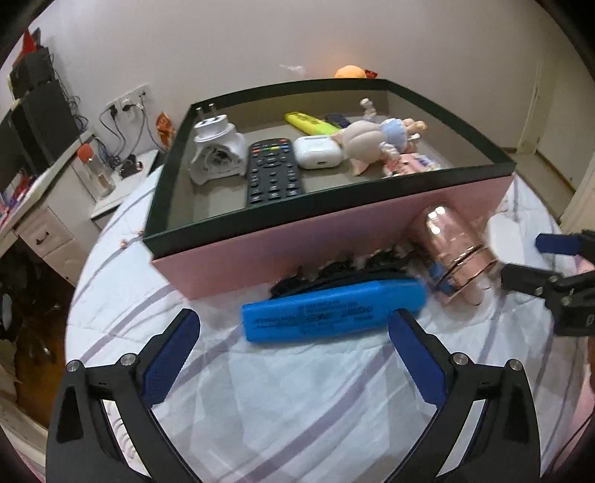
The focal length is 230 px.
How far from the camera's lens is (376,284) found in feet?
0.359

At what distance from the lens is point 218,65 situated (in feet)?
2.411

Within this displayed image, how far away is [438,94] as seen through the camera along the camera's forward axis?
102.9cm

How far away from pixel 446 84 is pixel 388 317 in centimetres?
170.5

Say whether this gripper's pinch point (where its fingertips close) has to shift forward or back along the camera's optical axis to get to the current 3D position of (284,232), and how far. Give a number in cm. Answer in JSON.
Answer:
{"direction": "back", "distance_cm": 2.1}

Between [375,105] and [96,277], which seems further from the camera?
[375,105]

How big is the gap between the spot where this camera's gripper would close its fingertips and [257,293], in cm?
2.2

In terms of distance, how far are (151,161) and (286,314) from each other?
106.3 cm

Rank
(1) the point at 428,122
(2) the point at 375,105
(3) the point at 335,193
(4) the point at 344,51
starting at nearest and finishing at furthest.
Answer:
(3) the point at 335,193 < (1) the point at 428,122 < (2) the point at 375,105 < (4) the point at 344,51

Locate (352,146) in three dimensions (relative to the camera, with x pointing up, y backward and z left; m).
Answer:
(0.082, -0.176, -0.051)

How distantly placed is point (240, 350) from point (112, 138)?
1237 millimetres

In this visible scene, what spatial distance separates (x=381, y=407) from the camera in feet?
0.288

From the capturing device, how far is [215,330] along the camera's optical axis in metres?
0.121

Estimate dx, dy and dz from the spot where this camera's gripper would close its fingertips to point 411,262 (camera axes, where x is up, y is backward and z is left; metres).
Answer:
(0.023, -0.007, -0.079)

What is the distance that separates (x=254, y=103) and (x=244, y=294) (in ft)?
0.795

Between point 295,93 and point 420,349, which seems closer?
point 420,349

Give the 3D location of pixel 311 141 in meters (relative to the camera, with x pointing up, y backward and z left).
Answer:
(0.095, -0.195, -0.018)

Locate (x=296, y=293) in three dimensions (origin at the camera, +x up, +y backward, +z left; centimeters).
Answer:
(-2.6, -12.1, -0.3)

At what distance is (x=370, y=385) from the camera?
0.317ft

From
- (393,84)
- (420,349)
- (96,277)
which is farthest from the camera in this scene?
(393,84)

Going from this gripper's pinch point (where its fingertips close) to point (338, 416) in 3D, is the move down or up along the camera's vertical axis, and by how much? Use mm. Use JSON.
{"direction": "down", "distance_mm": 50}

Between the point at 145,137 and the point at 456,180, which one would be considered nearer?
the point at 456,180

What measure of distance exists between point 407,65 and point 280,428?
1497 mm

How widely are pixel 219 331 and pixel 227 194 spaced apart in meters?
0.117

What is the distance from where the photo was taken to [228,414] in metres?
0.091

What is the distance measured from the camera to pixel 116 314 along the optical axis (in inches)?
5.00

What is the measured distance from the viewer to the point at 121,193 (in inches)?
28.84
